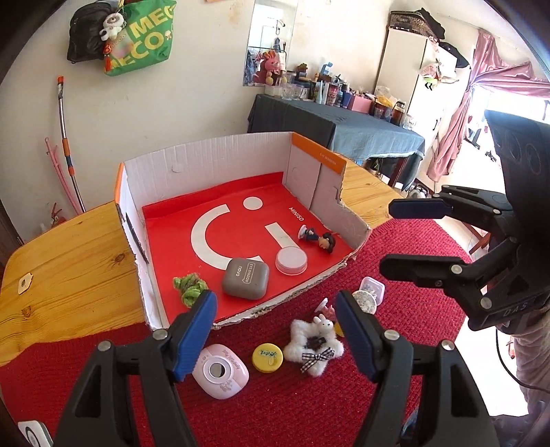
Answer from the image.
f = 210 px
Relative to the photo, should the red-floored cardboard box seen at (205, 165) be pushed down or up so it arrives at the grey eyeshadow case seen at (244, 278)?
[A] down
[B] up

[A]

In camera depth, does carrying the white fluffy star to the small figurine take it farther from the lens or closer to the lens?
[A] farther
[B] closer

[A]

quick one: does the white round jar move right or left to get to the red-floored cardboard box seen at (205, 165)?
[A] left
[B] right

[A]

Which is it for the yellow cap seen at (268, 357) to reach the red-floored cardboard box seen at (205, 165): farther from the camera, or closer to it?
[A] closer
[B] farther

[B]

